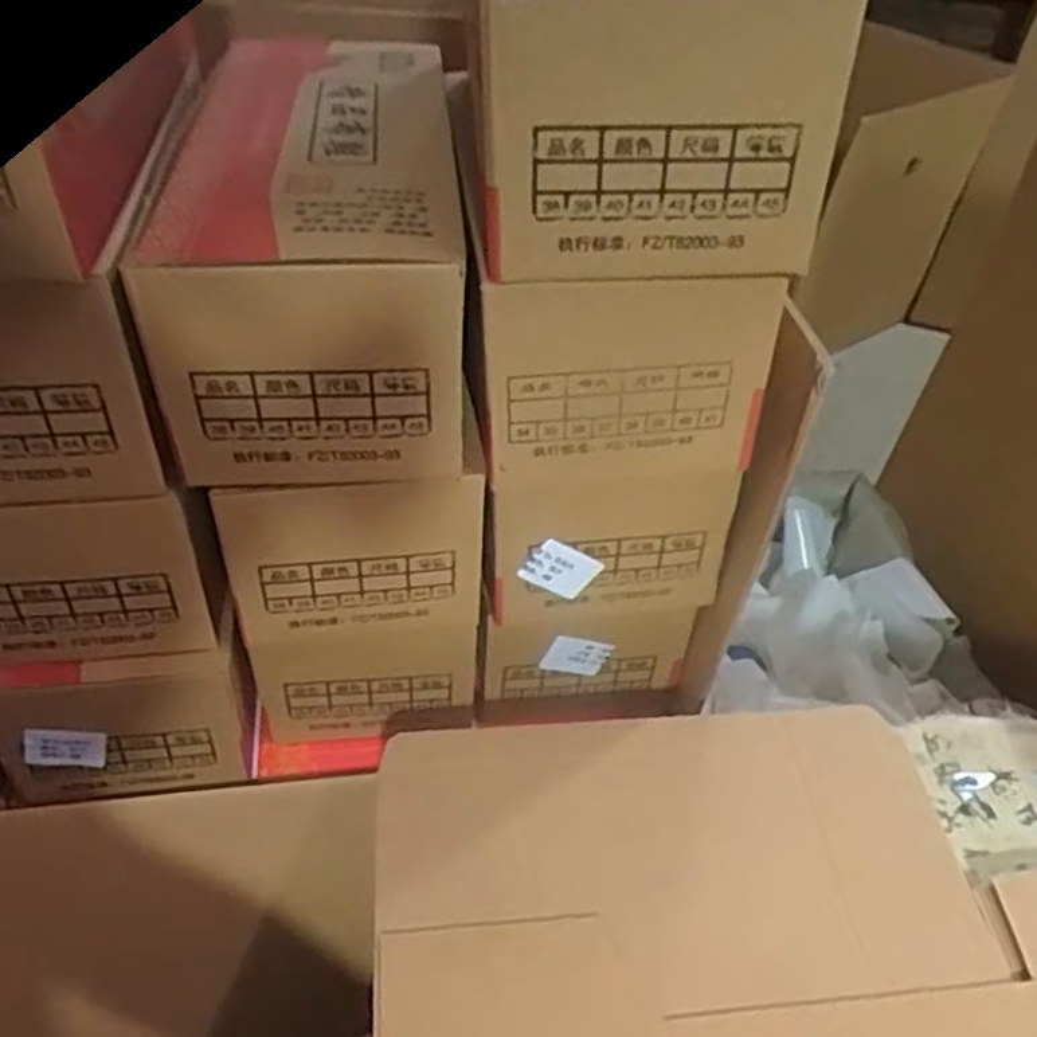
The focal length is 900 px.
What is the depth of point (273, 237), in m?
0.41
